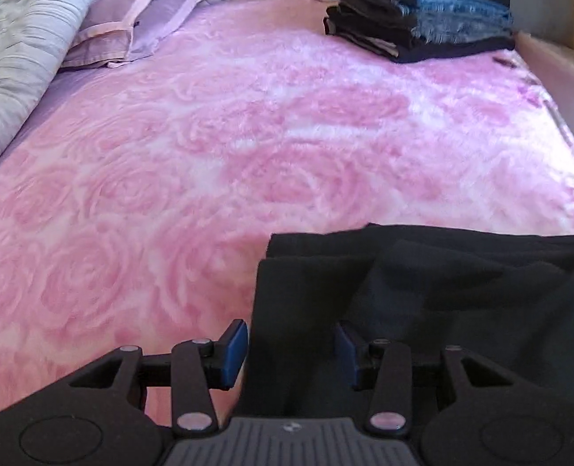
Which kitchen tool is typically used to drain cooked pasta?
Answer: A colander
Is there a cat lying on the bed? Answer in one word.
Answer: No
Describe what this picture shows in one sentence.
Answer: A black gripper is over a dark garment lying on a pink rose-patterned bedspread, with a stack of folded dark clothes in the background.
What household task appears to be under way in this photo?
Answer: Folding clothes
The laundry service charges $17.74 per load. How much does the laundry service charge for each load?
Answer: $17.74
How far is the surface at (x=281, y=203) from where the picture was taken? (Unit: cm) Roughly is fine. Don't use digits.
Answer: twenty-six centimetres
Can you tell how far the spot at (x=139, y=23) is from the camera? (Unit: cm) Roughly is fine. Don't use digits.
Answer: fifty-two centimetres
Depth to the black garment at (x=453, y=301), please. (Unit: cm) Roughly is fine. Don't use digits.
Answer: seventeen centimetres
